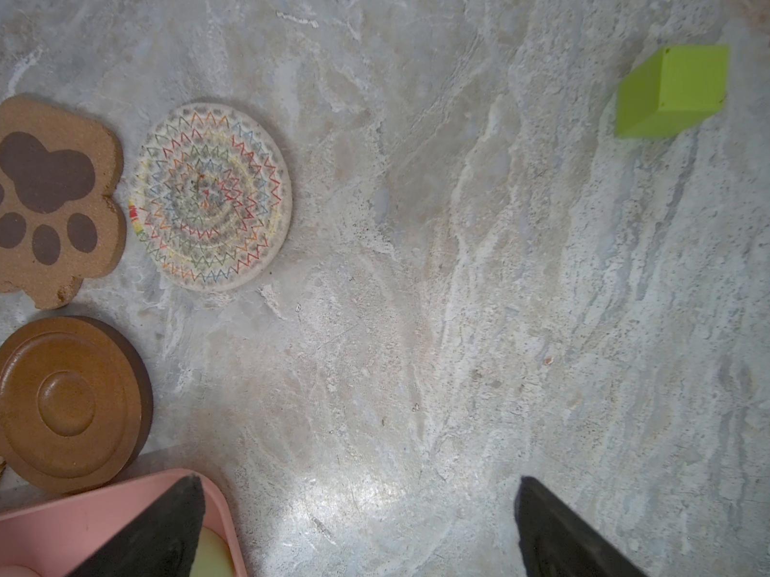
**Looking at this image, is the green block @ (672, 90) placed to the right or the left of the tray @ (31, 540)?
[A] right
[B] left**
A

**is the cream coaster @ (209, 196) too wide for a gripper opening of 7 centimetres?
[A] Yes
[B] No**
A

**If the robot picked up the green block @ (672, 90), which horizontal direction would it need to carry it to reach the cream coaster @ (209, 196)?
[A] left
[B] right**
A

**Toward which side of the frame must the wooden disc be moved to get to the green block @ (672, 90)? Choose left or right.
[A] left
[B] right**
B

**Move the paw coaster @ (41, 201), not the camera: which way, horizontally, gets it centred in the image?
[A] right
[B] left**
A

**is the paw coaster @ (41, 201) down or up from the tray @ (31, 540) in the frame
[A] up
[B] down**
A

